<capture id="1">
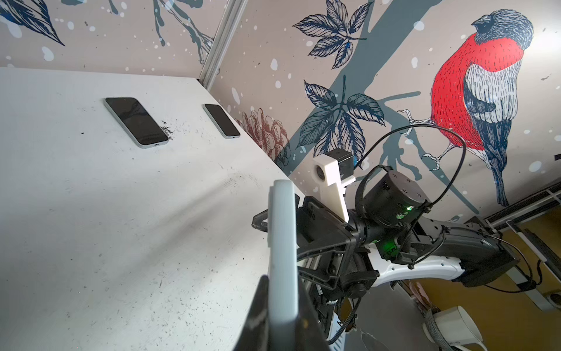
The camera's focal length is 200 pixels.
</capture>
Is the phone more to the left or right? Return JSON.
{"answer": "left"}
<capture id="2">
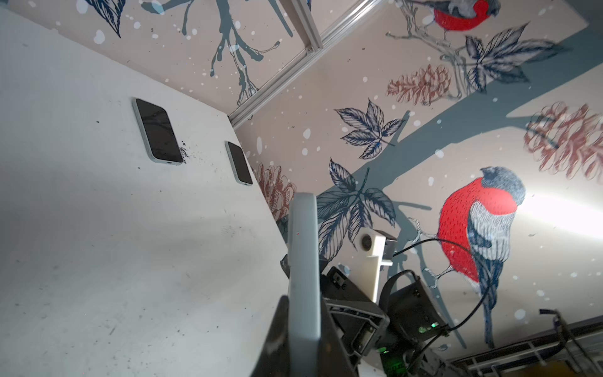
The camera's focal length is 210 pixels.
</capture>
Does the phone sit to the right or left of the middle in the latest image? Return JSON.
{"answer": "left"}
